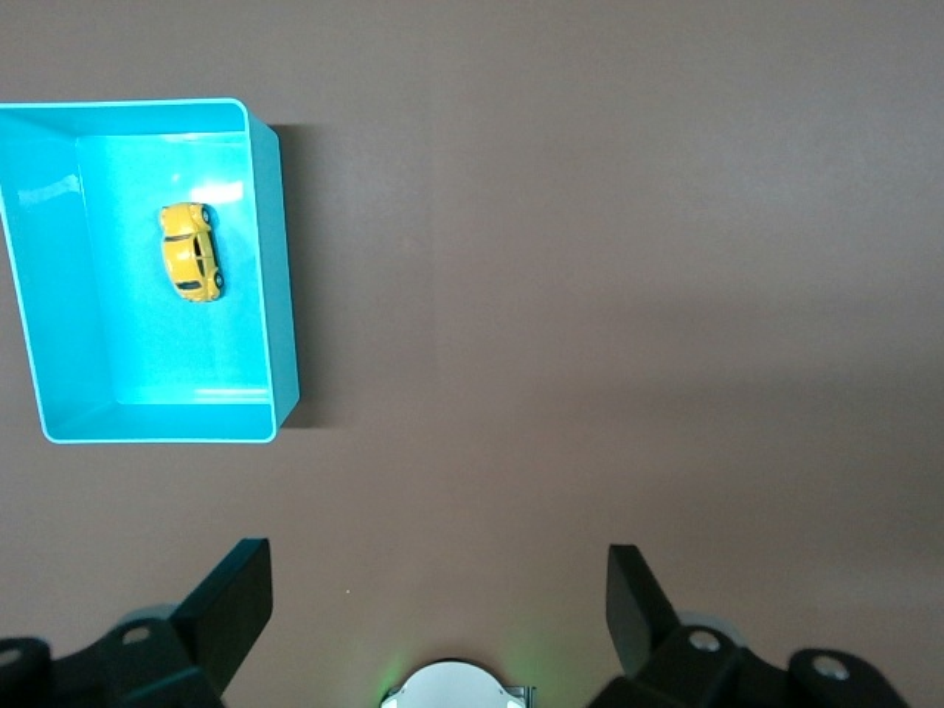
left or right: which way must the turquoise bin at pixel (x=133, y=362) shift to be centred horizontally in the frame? right
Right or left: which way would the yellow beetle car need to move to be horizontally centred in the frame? right
